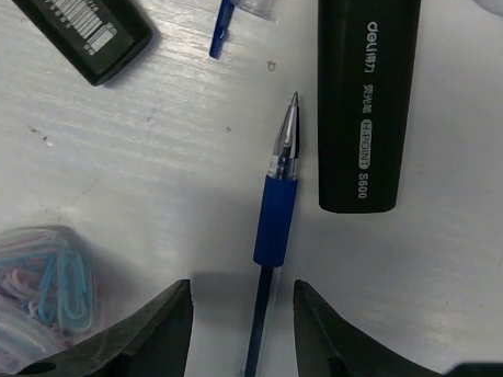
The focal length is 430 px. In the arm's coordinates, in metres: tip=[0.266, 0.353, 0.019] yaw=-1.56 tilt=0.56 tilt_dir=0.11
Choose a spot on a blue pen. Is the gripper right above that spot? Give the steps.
Blue pen: at (282, 179)
Where the gripper would land: (242, 287)
Error right in the picture ≈ 0.013 m
Error up in the picture ≈ 0.040 m
Picture right, in the arm's axes = (cos(yaw), sin(yaw)) = (cos(-1.56), sin(-1.56)) = (0.011, -1.000)
Picture up, in the arm's axes = (-sin(yaw), cos(yaw)) = (1.000, 0.011)
Move = error right × picture right + error up × picture up = 0.013 × (0.011, -1.000) + 0.040 × (1.000, 0.011) = (0.040, -0.013) m
Target = tip + move = (0.266, 0.353) + (0.040, -0.013) = (0.306, 0.340) m
Length of the move = √(0.040² + (-0.013)²) = 0.042 m
Lined up (within 0.02 m)? 0.042 ≥ 0.02, so no
